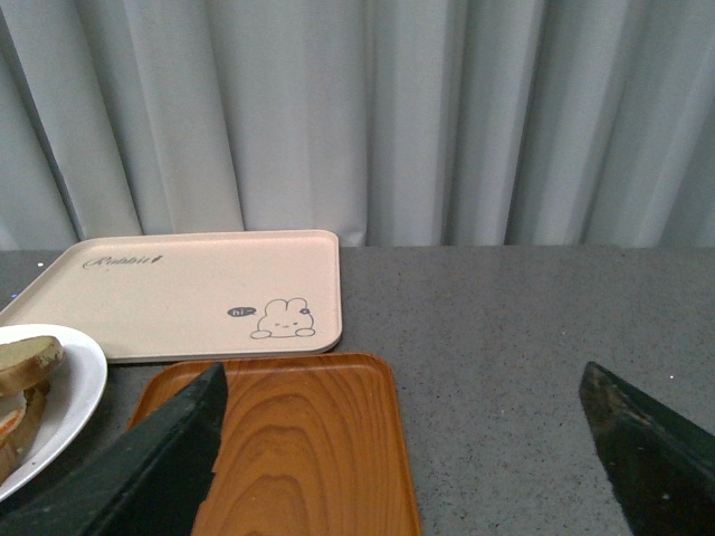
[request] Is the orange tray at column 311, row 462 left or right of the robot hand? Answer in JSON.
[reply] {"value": "left"}
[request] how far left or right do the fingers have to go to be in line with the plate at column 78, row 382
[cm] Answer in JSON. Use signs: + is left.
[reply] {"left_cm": 26.0}
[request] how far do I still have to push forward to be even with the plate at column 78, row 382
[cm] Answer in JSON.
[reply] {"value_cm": 21.7}
